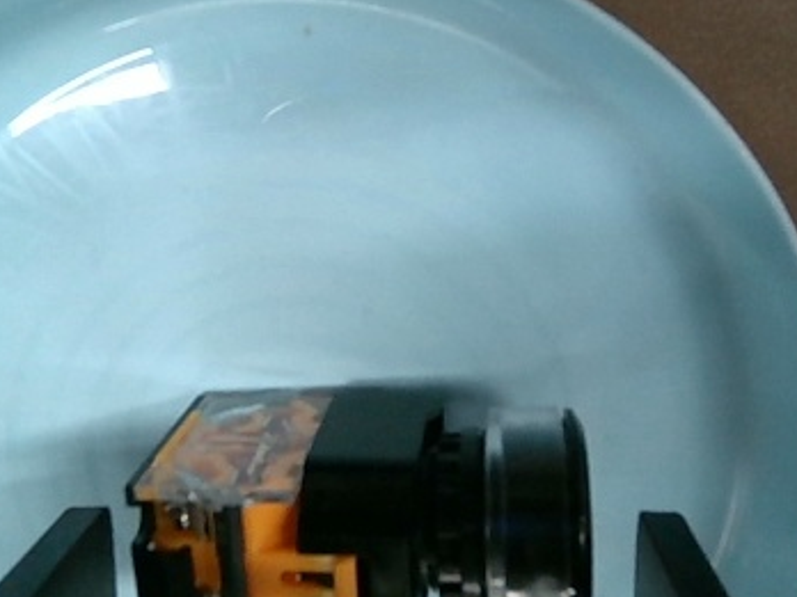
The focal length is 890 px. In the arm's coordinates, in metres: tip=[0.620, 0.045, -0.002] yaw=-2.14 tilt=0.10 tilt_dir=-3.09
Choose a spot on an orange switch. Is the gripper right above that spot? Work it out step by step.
Orange switch: pixel (358, 531)
Going straight down, the gripper lands at: (375, 550)
Offset right in the image ~ -0.001 m
Offset up in the image ~ 0.026 m
Image right, in the arm's axes = (cos(yaw), sin(yaw)) = (cos(-2.14), sin(-2.14)) = (-0.539, -0.842)
Image up, in the arm's axes = (-sin(yaw), cos(yaw)) = (0.842, -0.539)
Move = offset right * image right + offset up * image up = -0.001 * (-0.539, -0.842) + 0.026 * (0.842, -0.539) = (0.022, -0.013) m
New position = tip + move = (0.620, 0.045) + (0.022, -0.013) = (0.642, 0.032) m
Length of the move = sqrt(0.022**2 + (-0.013)**2) = 0.026 m
Lined up (within 0.02 m)? 0.026 >= 0.02, so no
